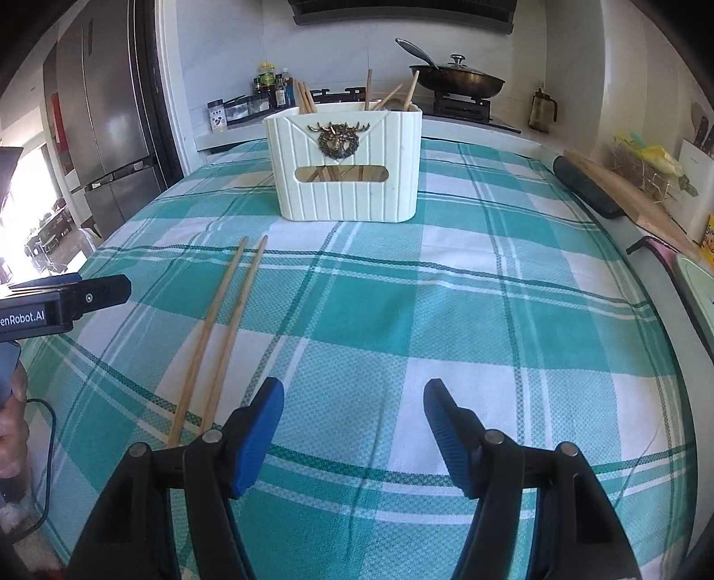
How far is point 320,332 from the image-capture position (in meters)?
0.192

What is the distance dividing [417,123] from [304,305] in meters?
0.200

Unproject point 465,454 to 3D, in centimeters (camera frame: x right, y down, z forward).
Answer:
(3.4, 4.3, 6.9)

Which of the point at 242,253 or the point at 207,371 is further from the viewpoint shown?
the point at 242,253

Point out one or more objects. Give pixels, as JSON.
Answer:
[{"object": "cutting board", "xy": [625, 192]}, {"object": "lidded wok", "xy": [455, 80]}]

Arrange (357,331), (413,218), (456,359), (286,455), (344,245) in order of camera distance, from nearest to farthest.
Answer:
(286,455) → (456,359) → (357,331) → (344,245) → (413,218)

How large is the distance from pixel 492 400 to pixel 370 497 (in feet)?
0.308

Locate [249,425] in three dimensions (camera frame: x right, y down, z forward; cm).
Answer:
(-3.4, 3.8, 8.0)

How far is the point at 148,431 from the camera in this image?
0.451 feet

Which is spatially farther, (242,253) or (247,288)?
(242,253)

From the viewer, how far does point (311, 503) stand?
11.5cm

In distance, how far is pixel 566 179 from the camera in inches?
14.56

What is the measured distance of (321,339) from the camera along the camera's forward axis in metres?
0.188

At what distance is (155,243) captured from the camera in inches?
12.01

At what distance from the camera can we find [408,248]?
0.258 metres

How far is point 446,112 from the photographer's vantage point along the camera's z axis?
2.159 feet

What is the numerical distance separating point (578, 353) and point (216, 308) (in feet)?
0.995

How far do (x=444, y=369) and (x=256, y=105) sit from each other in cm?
109.5
